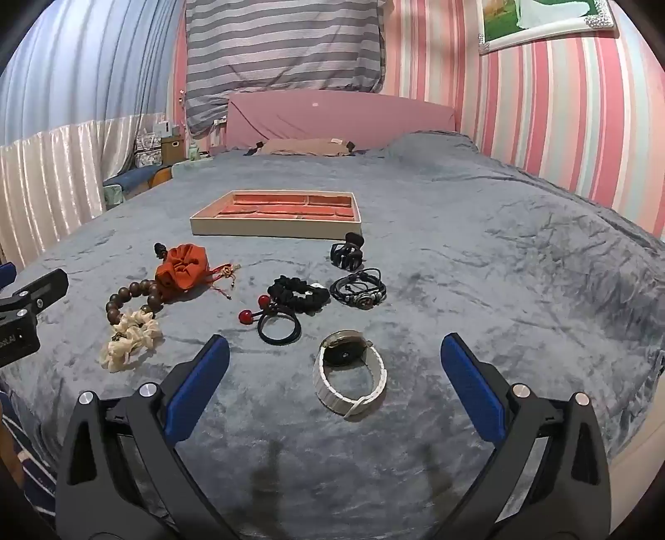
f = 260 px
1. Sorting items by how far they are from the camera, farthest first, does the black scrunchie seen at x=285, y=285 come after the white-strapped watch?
No
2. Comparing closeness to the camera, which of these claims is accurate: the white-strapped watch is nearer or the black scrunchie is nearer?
The white-strapped watch is nearer
